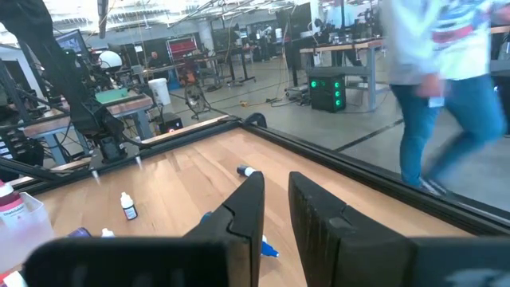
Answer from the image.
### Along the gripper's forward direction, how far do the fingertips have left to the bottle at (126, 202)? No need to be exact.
282 millimeters.

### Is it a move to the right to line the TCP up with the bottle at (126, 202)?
No.

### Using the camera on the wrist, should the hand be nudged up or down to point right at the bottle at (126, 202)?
Down.

